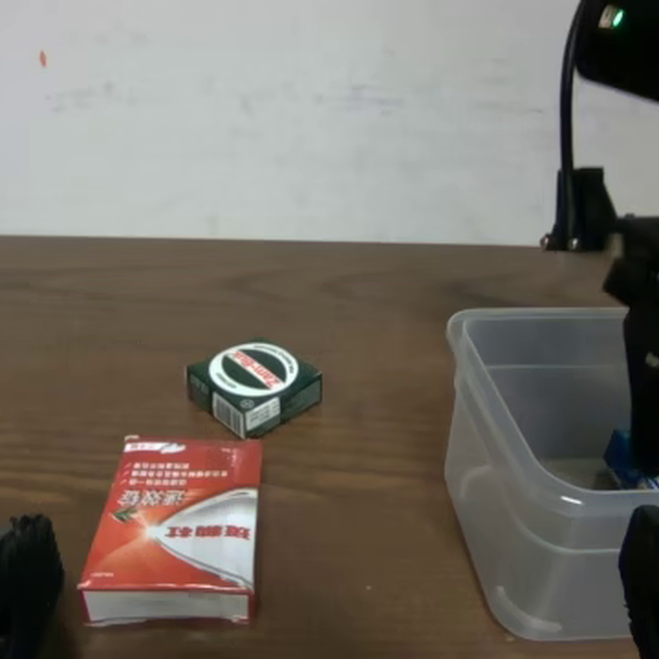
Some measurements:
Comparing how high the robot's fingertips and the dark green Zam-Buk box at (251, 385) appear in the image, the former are lower.
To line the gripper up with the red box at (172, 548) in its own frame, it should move 0.066 m left and 0.124 m down.
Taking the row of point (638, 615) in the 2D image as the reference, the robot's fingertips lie above it.
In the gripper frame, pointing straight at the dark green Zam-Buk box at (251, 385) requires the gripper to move down.
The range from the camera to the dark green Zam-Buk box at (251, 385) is 0.362 m.
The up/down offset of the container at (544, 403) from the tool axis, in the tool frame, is 0.117 m down.
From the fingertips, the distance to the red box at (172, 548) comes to 0.183 m.
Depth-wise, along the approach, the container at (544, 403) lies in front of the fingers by 0.220 m.
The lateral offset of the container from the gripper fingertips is 0.125 m right.
